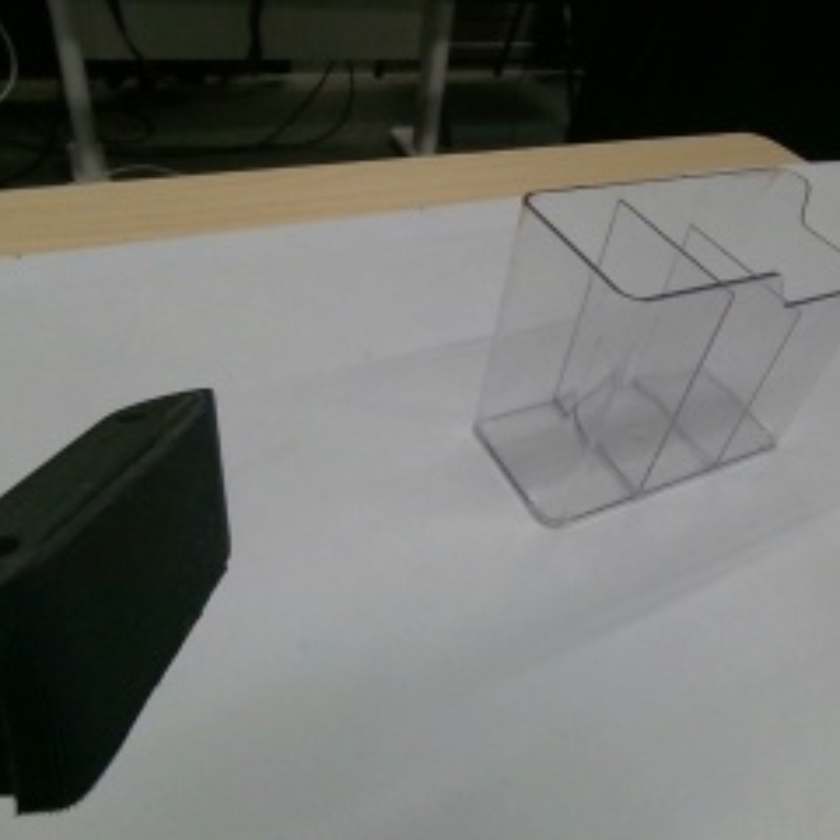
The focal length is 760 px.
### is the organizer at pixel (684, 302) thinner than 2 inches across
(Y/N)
N

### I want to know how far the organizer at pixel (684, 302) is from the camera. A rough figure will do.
I'd say 22 centimetres.

